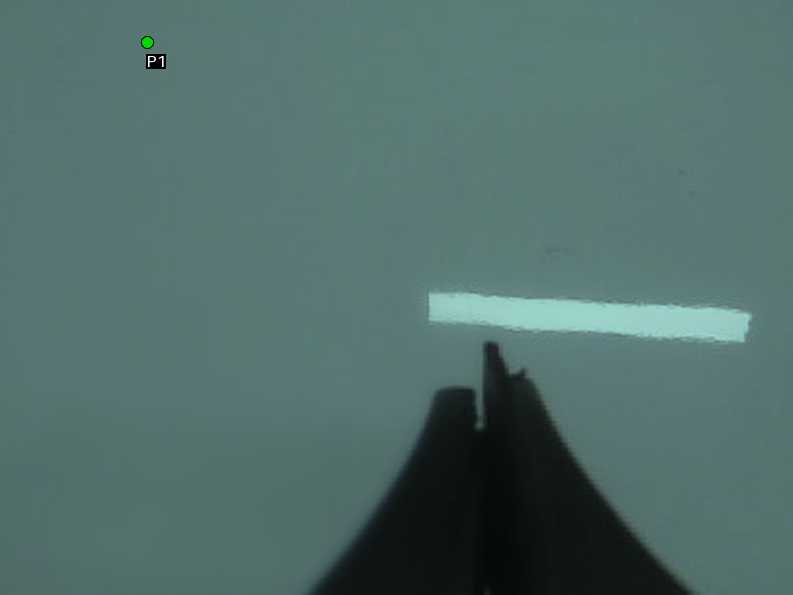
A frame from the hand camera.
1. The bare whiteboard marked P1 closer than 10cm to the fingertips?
no
